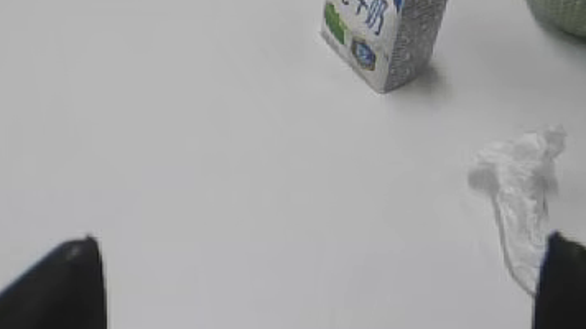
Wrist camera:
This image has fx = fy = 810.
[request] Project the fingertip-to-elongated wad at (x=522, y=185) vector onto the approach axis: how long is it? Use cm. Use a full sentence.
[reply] Looking down the gripper's axis, the fingertips are behind the elongated wad at (x=522, y=185) by 29.4cm.
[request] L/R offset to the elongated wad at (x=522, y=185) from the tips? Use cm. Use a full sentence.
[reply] The off-center distance of the elongated wad at (x=522, y=185) from the gripper centerline is 11.5cm to the right.
